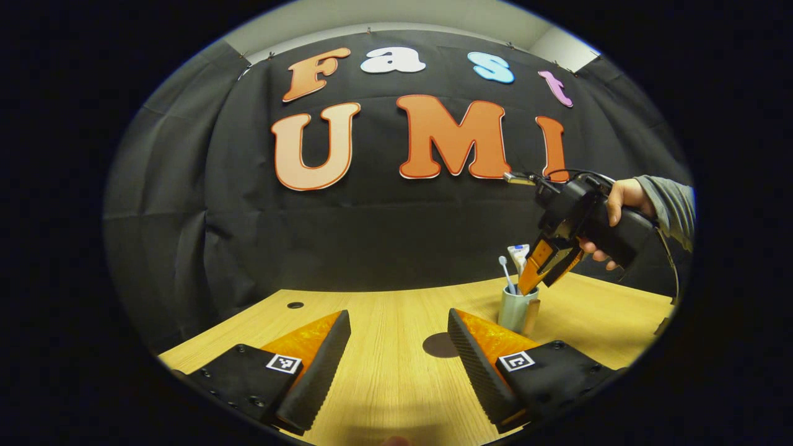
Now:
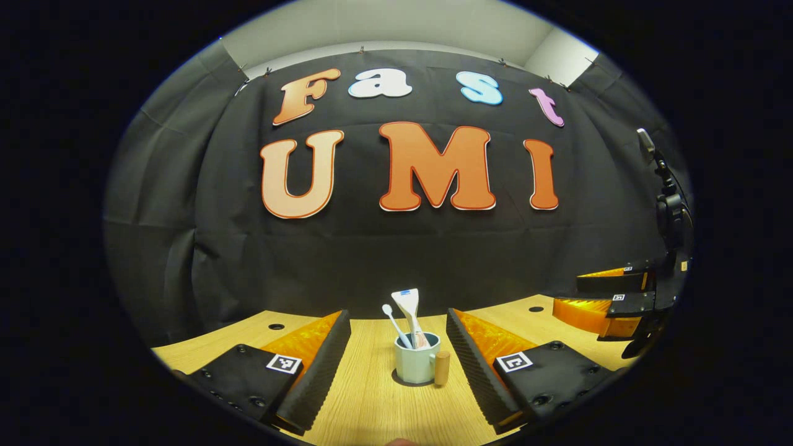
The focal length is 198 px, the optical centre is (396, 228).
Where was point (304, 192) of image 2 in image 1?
[321, 163]
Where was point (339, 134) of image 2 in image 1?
[356, 106]
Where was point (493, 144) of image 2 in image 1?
[507, 118]
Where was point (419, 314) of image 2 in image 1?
[440, 284]
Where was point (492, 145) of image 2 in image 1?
[507, 119]
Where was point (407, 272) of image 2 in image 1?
[428, 239]
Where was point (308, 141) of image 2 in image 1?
[323, 114]
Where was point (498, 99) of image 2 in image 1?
[510, 78]
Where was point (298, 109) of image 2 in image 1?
[309, 86]
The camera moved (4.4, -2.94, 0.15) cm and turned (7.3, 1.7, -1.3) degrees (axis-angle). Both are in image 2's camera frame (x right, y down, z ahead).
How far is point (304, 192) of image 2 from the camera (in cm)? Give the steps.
Same point in image 1: (321, 163)
Lens distortion: too large to triangulate
Depth ≈ 53.9 cm
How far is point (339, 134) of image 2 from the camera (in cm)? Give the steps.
Same point in image 1: (356, 106)
Lens distortion: too large to triangulate
Depth ≈ 53.3 cm
